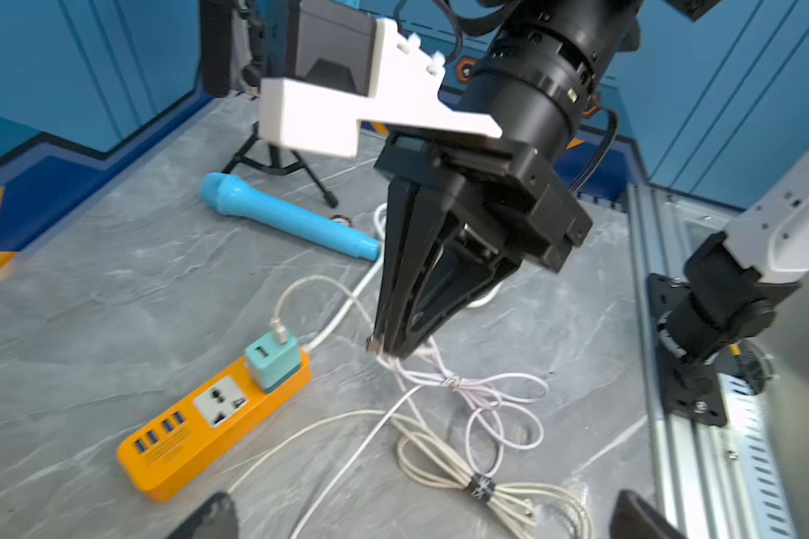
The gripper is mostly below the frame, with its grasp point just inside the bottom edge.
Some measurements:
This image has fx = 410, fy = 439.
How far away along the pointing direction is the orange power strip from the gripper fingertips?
19.3 cm
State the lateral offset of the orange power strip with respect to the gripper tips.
Left by 18.9 cm
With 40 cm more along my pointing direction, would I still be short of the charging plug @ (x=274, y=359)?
No
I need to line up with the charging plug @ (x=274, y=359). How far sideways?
Left by 12.8 cm
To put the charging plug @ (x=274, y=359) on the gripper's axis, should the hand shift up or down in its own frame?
Down
